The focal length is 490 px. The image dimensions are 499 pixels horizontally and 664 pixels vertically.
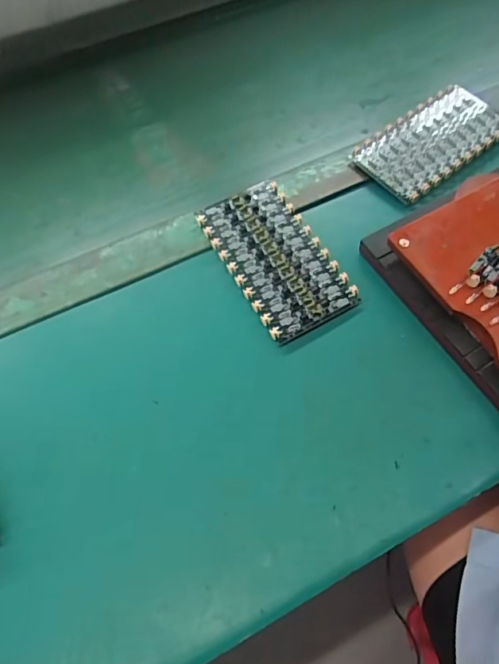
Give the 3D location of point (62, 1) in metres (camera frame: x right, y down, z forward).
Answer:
(-0.239, -0.428, 0.717)

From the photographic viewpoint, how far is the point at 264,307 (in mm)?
440

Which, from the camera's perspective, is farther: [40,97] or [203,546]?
[40,97]

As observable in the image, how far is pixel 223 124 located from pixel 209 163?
0.190 ft

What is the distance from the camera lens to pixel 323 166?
0.523 meters

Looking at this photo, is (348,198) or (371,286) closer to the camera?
(371,286)

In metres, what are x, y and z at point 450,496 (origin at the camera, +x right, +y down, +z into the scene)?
(0.150, 0.123, 0.347)

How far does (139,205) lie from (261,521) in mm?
331

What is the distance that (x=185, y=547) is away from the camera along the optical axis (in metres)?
0.349

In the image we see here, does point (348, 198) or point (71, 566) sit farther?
point (348, 198)

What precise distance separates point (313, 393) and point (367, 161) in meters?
0.259

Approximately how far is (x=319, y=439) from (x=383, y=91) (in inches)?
17.26

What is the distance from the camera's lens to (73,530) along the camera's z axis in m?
0.362

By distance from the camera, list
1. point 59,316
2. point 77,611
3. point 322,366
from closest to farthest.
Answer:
1. point 77,611
2. point 322,366
3. point 59,316

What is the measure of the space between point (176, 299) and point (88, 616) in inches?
10.18

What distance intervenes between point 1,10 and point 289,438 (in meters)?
0.684

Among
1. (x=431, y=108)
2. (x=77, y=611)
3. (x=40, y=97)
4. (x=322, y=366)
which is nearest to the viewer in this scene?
(x=77, y=611)

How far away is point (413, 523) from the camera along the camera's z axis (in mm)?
339

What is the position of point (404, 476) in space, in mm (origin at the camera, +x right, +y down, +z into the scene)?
(118, 111, 359)

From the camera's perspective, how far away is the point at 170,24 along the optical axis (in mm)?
686

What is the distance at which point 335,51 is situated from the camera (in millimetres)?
637

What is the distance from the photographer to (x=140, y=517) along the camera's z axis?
0.361 m

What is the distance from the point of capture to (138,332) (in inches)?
17.48
